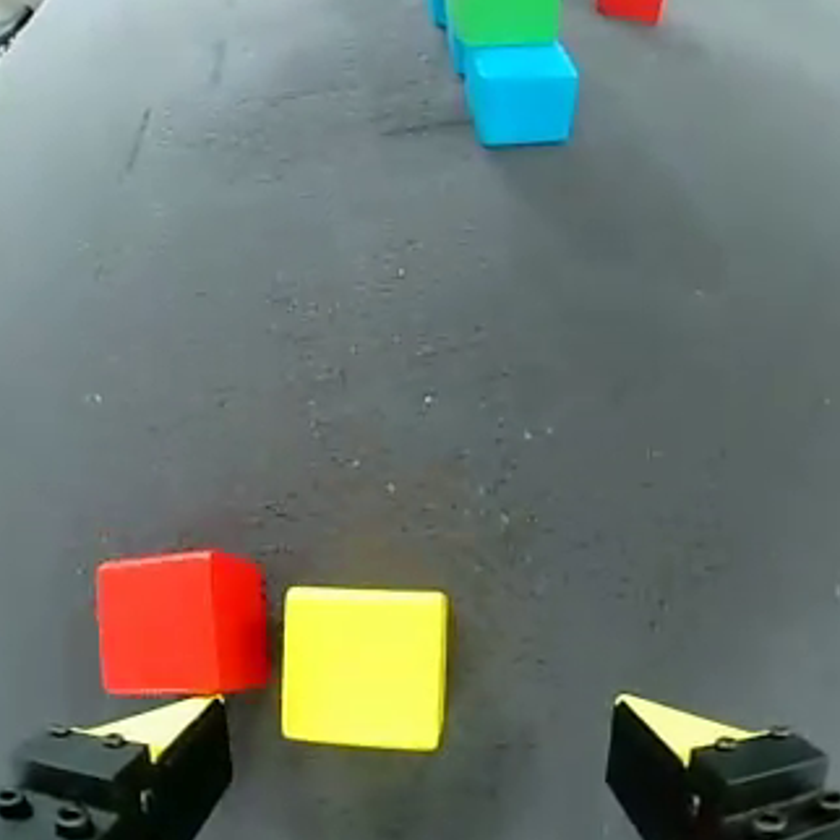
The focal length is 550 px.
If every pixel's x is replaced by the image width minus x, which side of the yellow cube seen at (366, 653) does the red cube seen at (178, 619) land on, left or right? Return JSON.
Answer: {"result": "right"}
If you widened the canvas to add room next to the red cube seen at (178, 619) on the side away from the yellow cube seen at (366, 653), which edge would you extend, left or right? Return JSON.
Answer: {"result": "left"}
